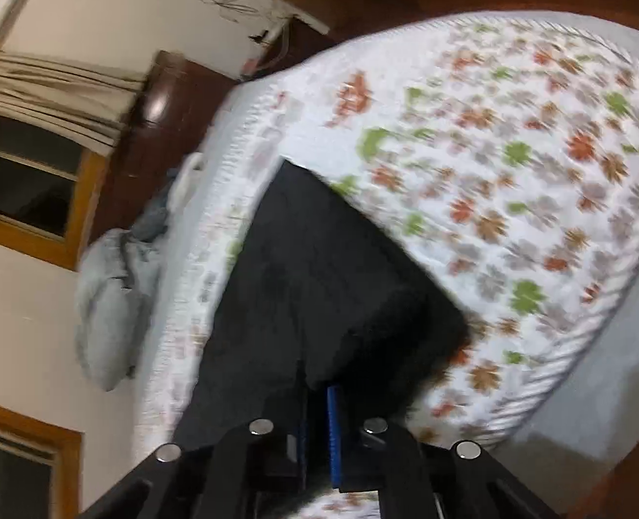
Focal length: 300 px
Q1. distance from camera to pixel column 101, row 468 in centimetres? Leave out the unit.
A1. 112.9

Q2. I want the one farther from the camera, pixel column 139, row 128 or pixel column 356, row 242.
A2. pixel column 139, row 128

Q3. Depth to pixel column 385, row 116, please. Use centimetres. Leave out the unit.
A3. 19.7

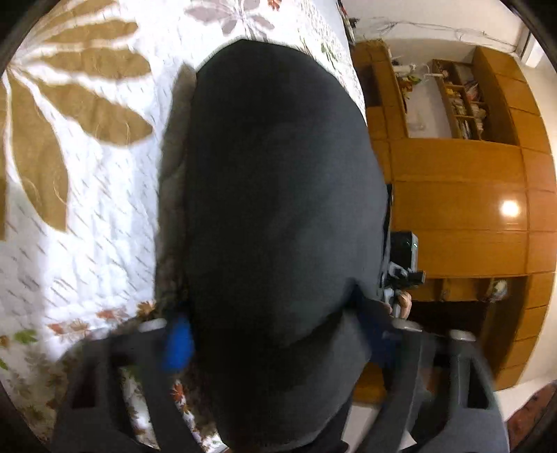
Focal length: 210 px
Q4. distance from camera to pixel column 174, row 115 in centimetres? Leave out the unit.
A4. 9.2

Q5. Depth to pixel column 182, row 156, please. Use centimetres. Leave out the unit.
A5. 10.0

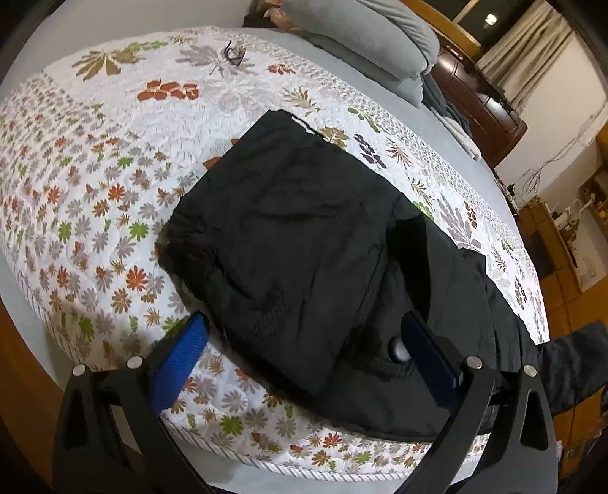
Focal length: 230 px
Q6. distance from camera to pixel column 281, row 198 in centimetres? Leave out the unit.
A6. 12.5

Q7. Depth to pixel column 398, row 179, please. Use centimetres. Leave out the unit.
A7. 36.4

